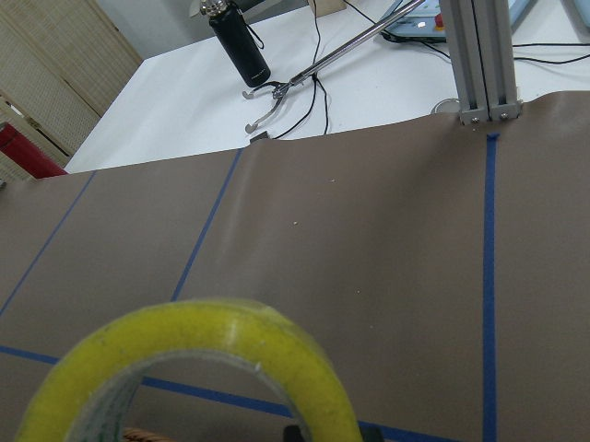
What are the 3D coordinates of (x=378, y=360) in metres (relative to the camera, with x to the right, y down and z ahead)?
(0.081, 0.137, 0.412)

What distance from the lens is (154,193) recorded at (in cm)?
77.8

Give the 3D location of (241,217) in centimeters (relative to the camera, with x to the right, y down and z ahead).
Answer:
(-8.0, -0.3, 62.9)

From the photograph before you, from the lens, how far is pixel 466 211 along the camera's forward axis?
469 mm

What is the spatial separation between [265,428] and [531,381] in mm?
246

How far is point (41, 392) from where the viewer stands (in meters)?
0.13

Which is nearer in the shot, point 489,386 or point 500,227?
point 489,386

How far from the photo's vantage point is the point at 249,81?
1.07 meters

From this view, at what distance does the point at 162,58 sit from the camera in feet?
4.90

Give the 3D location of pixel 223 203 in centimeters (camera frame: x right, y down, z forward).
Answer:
(-11.2, -2.4, 66.7)

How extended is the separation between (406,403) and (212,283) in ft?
0.98

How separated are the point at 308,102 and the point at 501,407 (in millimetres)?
723

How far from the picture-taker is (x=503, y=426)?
0.34 meters

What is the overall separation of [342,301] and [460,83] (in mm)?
287

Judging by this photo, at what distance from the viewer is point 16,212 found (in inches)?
39.29

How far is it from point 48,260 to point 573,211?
0.84 m

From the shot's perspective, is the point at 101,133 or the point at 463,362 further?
the point at 101,133

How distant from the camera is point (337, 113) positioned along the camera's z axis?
856mm

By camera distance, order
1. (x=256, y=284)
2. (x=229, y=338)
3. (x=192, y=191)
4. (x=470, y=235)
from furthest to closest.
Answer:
(x=192, y=191), (x=256, y=284), (x=470, y=235), (x=229, y=338)

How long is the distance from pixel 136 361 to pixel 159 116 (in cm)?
118.5

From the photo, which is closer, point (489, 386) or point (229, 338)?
point (229, 338)

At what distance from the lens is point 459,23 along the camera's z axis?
436mm

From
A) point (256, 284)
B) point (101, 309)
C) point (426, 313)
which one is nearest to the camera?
point (426, 313)
